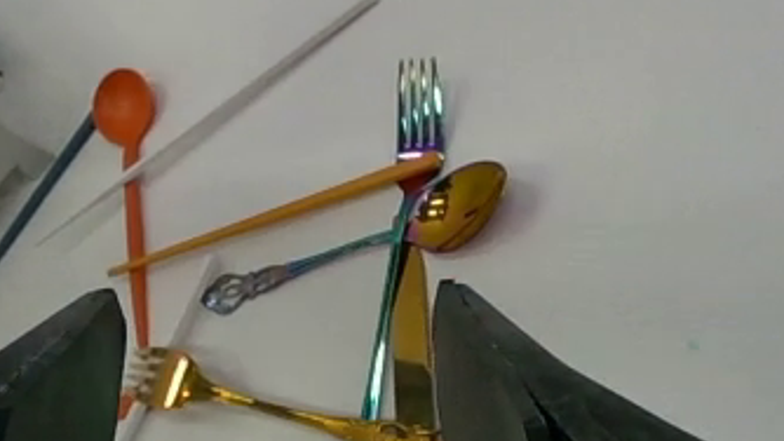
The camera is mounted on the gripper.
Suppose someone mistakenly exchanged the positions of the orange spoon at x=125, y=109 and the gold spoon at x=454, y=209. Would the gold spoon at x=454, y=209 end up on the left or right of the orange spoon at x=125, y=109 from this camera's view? Left.
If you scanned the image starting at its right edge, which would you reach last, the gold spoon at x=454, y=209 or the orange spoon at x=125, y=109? The orange spoon.
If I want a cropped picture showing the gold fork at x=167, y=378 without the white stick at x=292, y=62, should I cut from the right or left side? Right.
